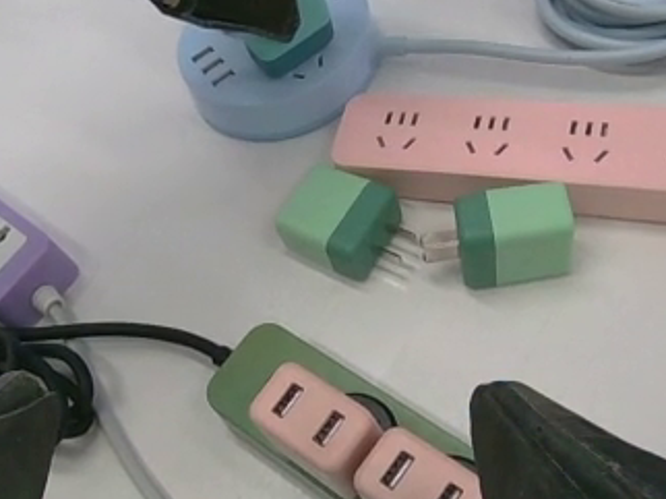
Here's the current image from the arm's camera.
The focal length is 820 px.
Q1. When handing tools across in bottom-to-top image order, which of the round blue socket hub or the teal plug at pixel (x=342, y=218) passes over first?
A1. the teal plug

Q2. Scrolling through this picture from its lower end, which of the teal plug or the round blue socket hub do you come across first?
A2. the teal plug

